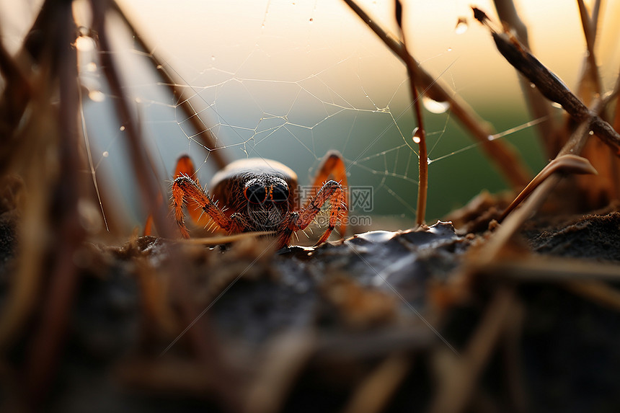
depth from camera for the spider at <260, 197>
about 4.5 cm
